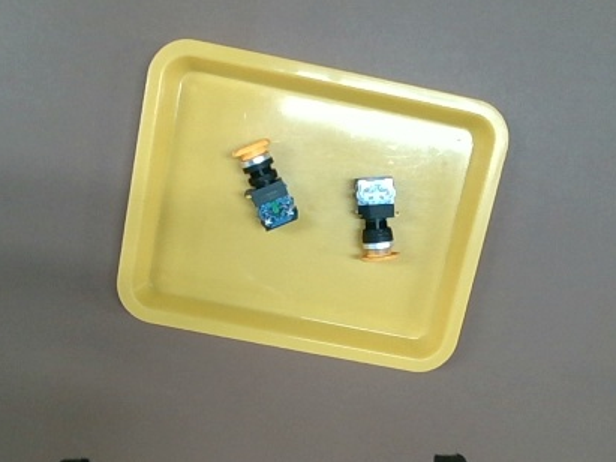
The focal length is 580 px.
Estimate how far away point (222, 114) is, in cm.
54.9
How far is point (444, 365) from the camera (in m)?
0.595
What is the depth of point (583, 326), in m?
0.588
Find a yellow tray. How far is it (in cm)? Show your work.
Location: (203, 270)
Edges: (133, 173), (481, 243)
Apparent size = √((481 - 133)² + (243 - 173)²) = 355 px
True size ≈ 33.0 cm
Depth = focal length × true size / apparent size = 580 × 33.0 / 355 = 53.9 cm
